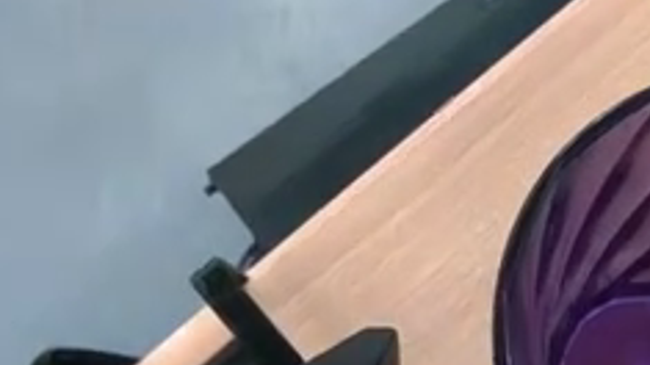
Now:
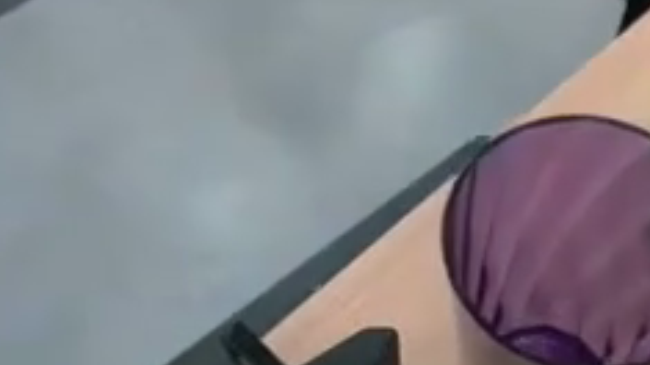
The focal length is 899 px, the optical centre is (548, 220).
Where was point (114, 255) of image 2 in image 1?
[179, 13]
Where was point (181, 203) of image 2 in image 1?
out of view
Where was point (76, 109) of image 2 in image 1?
out of view
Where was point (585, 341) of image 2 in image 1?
out of view
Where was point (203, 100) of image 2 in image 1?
out of view
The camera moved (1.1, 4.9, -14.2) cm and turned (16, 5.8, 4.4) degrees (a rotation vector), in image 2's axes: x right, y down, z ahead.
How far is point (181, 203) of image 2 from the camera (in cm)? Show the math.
Match in image 1: out of view, so can't triangulate
Depth ≈ 143.1 cm
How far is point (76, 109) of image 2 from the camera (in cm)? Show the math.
Match in image 1: out of view, so can't triangulate
Depth ≈ 149.3 cm
